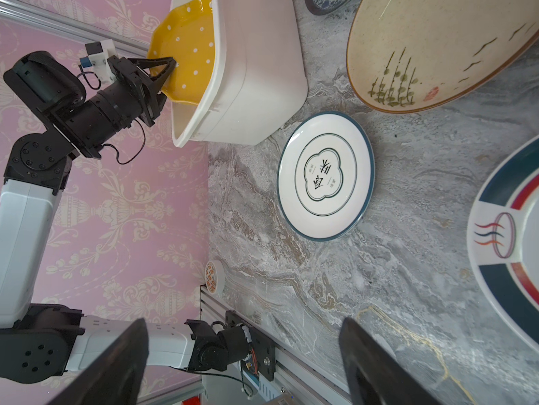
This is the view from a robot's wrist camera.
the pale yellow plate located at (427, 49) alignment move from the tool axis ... 19 cm right, 11 cm up
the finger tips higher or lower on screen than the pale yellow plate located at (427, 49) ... lower
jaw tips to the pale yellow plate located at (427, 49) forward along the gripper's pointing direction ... 22 cm
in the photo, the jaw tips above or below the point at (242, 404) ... above
